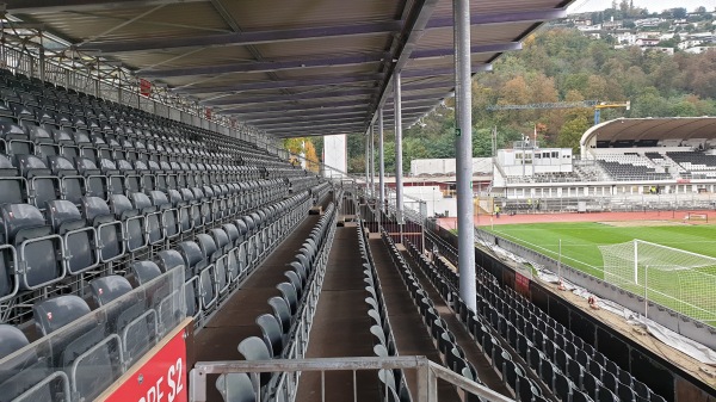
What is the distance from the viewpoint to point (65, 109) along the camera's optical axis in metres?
9.63

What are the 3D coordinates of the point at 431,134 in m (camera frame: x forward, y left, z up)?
(78.81, -11.24, 10.24)

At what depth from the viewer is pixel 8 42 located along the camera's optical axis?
1281 cm

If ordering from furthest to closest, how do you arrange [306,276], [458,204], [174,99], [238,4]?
1. [174,99]
2. [238,4]
3. [458,204]
4. [306,276]

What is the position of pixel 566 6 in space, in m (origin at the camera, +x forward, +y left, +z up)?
(12.16, -4.92, 4.60)

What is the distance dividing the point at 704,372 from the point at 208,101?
20053mm

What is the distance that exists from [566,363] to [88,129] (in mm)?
8511

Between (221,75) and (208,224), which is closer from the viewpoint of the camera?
(208,224)

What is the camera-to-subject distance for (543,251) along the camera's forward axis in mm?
26750

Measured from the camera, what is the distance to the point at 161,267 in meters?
4.07

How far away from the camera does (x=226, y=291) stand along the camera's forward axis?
223 inches

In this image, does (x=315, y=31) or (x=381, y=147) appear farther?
(x=381, y=147)

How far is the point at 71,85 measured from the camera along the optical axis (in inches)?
579

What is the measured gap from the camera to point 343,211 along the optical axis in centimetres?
1856

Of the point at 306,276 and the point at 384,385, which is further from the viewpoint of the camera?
the point at 306,276

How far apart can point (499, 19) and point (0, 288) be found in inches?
463

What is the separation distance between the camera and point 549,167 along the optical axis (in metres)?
52.7

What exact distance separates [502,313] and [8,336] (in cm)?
986

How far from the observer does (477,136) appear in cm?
7512

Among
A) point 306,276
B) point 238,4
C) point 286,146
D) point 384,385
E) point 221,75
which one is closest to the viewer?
point 384,385

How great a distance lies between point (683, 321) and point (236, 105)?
778 inches

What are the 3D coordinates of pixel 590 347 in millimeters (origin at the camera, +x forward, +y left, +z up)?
(9023, -4070, -2574)

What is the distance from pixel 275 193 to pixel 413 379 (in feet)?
36.5
